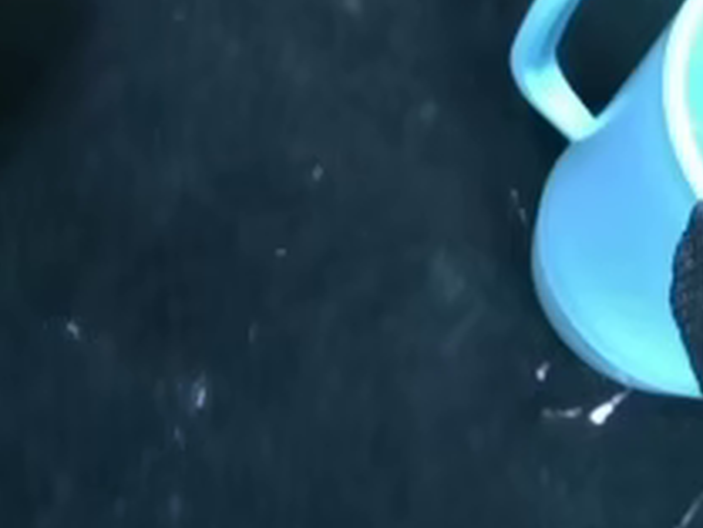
The camera is separated from the surface at column 153, row 45 by 11.7 inches.
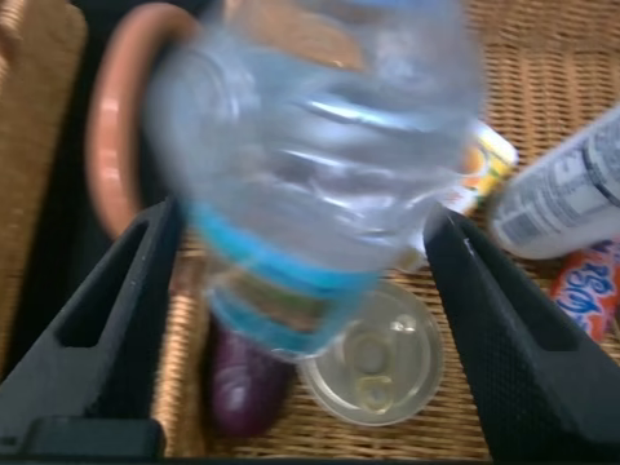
The camera is separated from the surface at column 277, row 425 by 8.5 inches.
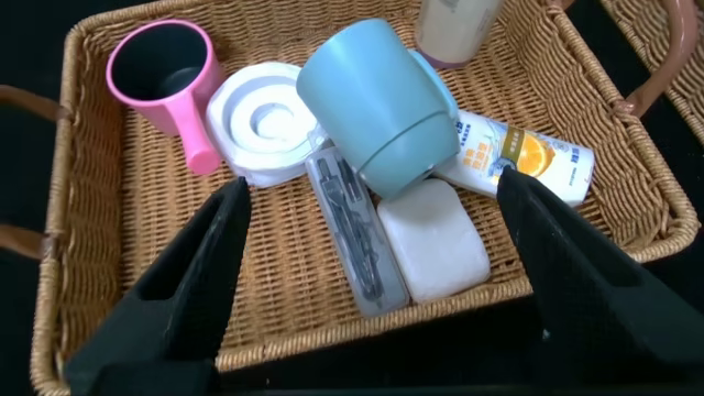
The camera is separated from the white lid near column 264, row 110 by 11.7 inches.
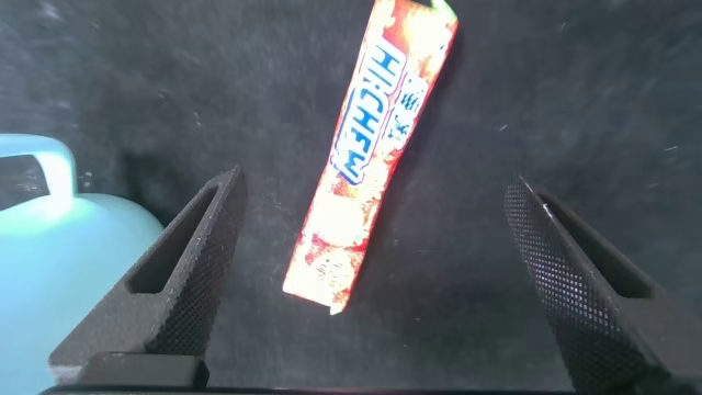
The camera is separated from the red candy stick pack near column 368, row 154 by 5.3 inches.
